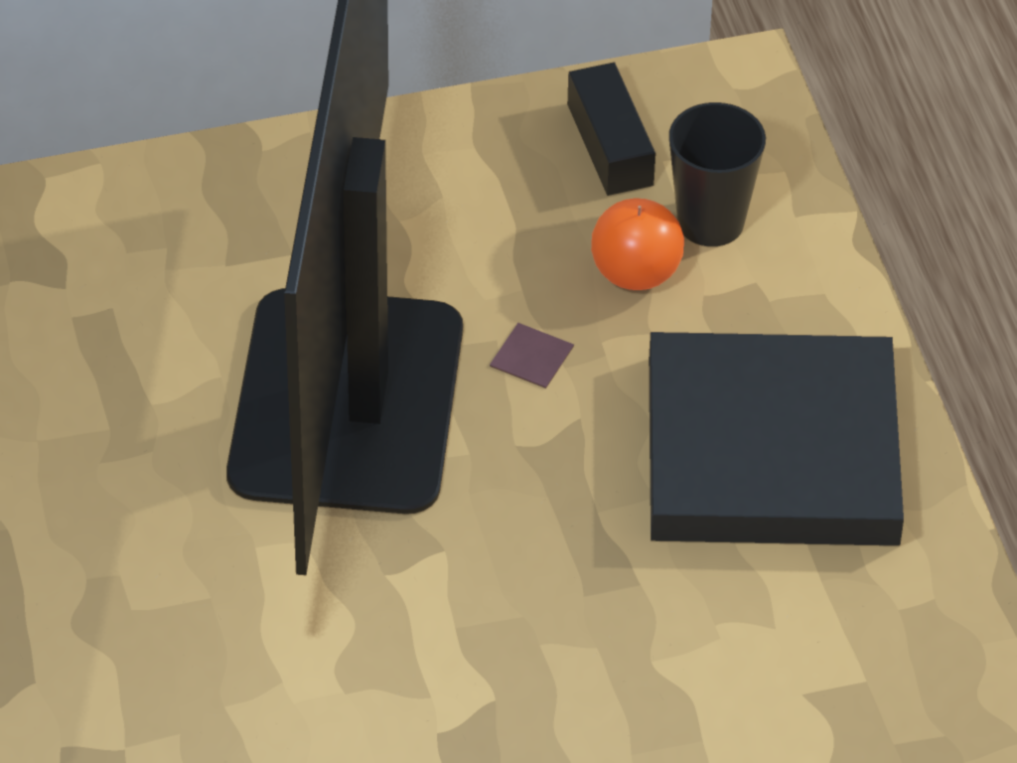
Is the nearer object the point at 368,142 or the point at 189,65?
the point at 368,142

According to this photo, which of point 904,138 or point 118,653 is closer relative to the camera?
point 118,653

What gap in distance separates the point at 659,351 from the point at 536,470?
142 mm

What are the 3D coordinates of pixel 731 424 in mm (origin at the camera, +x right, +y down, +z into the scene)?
(176, 34, 3251)

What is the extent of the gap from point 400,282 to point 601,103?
0.783 ft

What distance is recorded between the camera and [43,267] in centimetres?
339.4

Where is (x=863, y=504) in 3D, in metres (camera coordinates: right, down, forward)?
(0.276, 0.095, 3.200)

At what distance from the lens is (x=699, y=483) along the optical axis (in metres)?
3.211

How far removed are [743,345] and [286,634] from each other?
44.9 cm

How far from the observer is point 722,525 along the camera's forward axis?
3.200m

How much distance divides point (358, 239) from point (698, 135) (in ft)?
1.336

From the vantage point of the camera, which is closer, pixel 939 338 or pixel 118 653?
pixel 118 653

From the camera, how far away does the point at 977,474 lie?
13.328 ft

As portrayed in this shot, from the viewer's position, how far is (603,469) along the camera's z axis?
326.3 cm

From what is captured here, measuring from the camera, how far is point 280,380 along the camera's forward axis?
330.6 cm

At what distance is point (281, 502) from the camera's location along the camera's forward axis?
3233mm

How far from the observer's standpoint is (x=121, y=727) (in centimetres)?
309.4
